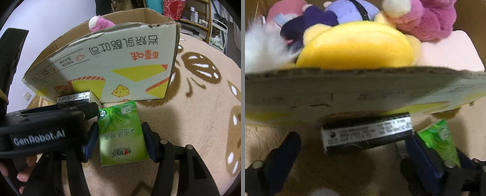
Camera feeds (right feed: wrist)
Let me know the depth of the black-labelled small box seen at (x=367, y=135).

Close to 9.4 centimetres.

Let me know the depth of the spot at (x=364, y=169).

Close to 12.6 centimetres.

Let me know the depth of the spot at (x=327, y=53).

Close to 7.6 centimetres.

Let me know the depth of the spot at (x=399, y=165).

Close to 13.4 centimetres.

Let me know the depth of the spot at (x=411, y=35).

Close to 11.5 centimetres.

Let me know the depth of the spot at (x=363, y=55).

Close to 8.1 centimetres.

